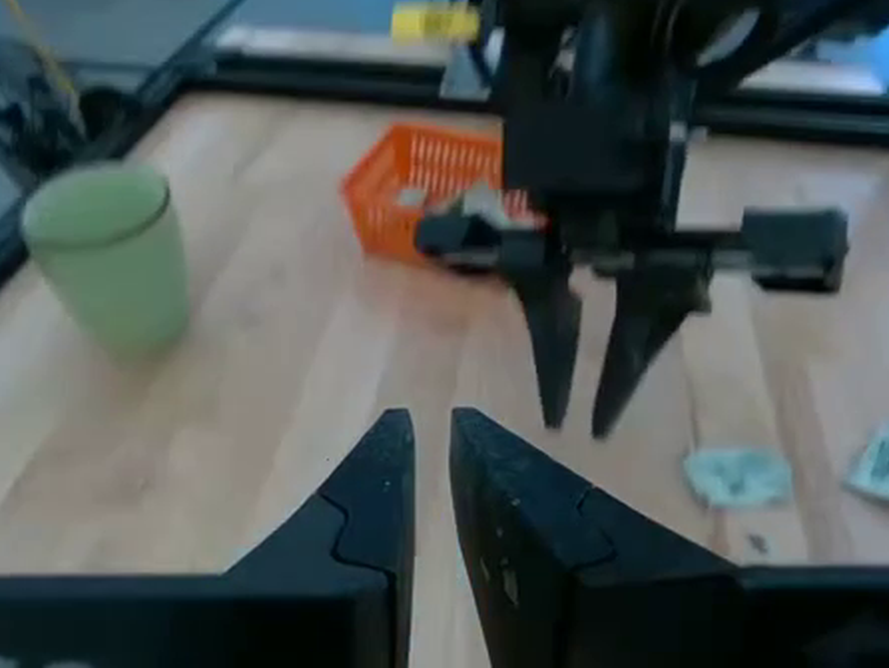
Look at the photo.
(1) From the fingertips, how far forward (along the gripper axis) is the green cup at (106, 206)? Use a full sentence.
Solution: Only counting the approach direction, the green cup at (106, 206) is forward of the fingertip plane by 30.7 centimeters.
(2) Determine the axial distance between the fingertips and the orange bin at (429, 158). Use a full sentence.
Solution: Along the tool axis, the orange bin at (429, 158) sits beyond the tool tip by 44.7 centimeters.
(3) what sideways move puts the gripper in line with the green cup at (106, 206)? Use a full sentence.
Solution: The lateral move that lines the hand up with the green cup at (106, 206) is 17.4 centimeters left.
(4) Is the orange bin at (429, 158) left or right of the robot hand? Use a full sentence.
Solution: Relative to the end effector, the orange bin at (429, 158) falls on the right.
